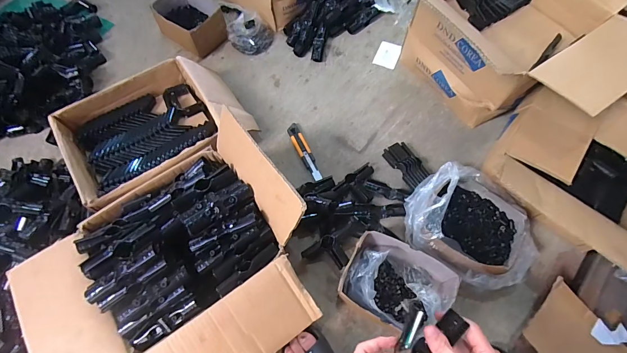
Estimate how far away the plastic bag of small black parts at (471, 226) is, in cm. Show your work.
Edges: (415, 187), (531, 265)
True span ≈ 30.0 cm
Span in pixels = √((531 - 415)² + (265 - 187)²) = 140 px
Focal length ≈ 330 px
Distance from the camera = focal length · true span / span in pixels = 330 · 30.0 / 140 = 70.7 cm
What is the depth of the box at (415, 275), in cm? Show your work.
Edges: (353, 251), (454, 302)
True span ≈ 23.1 cm
Span in pixels = √((454 - 353)² + (302 - 251)²) = 113 px
Distance from the camera = focal length · true span / span in pixels = 330 · 23.1 / 113 = 67.5 cm
